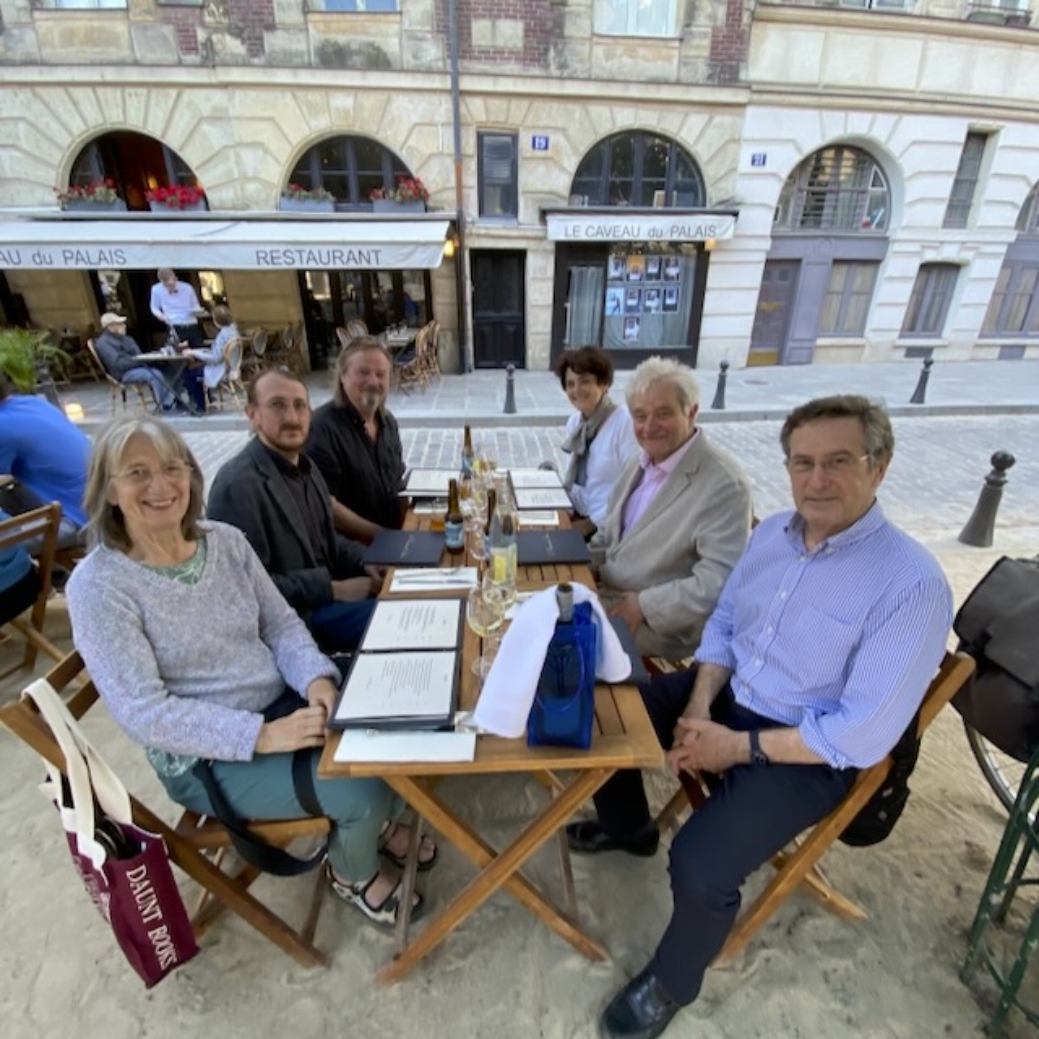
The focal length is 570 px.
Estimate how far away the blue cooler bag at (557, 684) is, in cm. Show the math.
Edge pixels: (575, 603), (564, 747)
Real span ≈ 33.5 cm
Span in pixels = √((575 − 564)² + (747 − 603)²) = 144 px
Distance = focal length × real span / span in pixels = 570 × 33.5 / 144 = 132.6 cm
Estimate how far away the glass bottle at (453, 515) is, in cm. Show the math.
Edge pixels: (454, 478), (454, 553)
Real span ≈ 32.4 cm
Span in pixels = 553 − 478 = 75 px
Distance = focal length × real span / span in pixels = 570 × 32.4 / 75 = 246.2 cm
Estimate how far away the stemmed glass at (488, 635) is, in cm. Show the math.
Edge pixels: (484, 578), (484, 680)
Real span ≈ 30.5 cm
Span in pixels = 680 − 578 = 102 px
Distance = focal length × real span / span in pixels = 570 × 30.5 / 102 = 170.4 cm
